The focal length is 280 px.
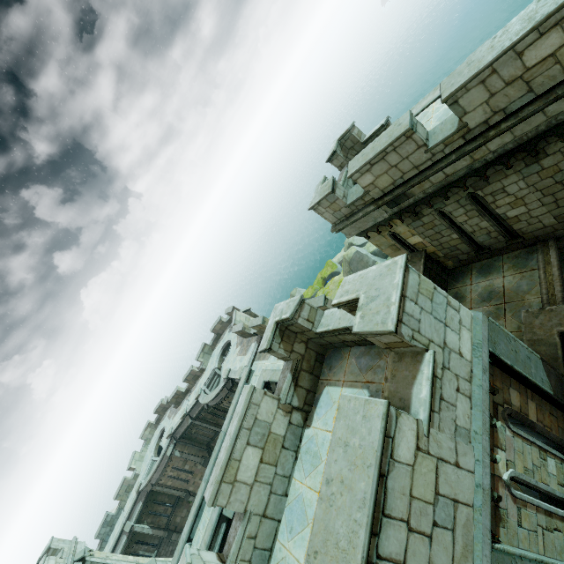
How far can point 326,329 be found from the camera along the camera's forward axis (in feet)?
20.4

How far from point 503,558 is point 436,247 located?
8815 mm

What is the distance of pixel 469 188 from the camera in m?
8.03

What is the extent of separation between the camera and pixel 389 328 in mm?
3705

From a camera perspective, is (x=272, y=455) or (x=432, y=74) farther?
(x=432, y=74)

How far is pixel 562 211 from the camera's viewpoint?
25.4ft

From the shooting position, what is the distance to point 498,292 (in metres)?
9.16

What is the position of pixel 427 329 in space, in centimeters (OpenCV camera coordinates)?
(212, 68, 409)

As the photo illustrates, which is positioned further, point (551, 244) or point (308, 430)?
point (551, 244)

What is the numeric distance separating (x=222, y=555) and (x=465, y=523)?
456 cm

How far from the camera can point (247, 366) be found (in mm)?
23062

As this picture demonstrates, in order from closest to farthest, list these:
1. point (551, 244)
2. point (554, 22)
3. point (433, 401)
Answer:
point (433, 401), point (554, 22), point (551, 244)

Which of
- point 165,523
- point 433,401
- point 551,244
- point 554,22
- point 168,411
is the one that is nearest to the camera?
point 433,401

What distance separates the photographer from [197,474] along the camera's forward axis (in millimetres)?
31938

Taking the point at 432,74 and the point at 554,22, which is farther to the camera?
the point at 432,74

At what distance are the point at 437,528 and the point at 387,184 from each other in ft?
26.1

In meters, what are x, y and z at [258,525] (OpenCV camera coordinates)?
(-0.45, 4.70, 5.44)

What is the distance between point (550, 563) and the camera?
403 centimetres

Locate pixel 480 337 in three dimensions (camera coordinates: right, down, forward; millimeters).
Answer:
(3298, 929, 4680)

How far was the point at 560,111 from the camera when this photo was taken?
5.75m

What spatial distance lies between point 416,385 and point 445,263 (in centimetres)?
880

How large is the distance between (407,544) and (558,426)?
5123 mm

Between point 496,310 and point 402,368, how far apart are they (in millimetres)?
6956
